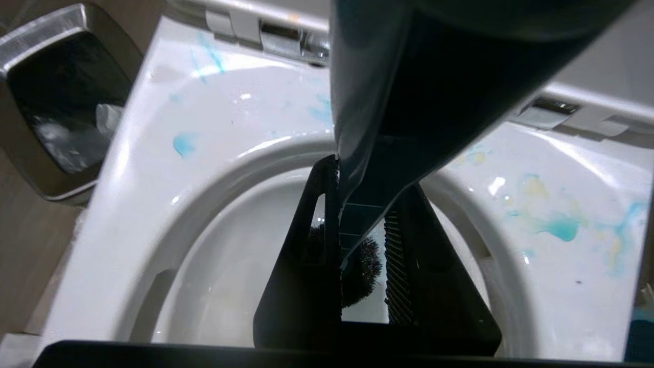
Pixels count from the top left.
> What depth does the camera see the spot at [54, 110] at? A rough figure will do.
436 millimeters
> Could you figure out which of the spot at [61, 32] and the spot at [540, 341] is farther away?
The spot at [61, 32]
> Tell me how far into the scene the spot at [418, 258] sits, measured from the camera. A rough figure will do.
84 millimeters
> Farther one, the spot at [144, 293] or the spot at [244, 292]?
The spot at [244, 292]
> I'd like the distance from the camera to the spot at [504, 301]. A rough figure will do.
259 millimeters
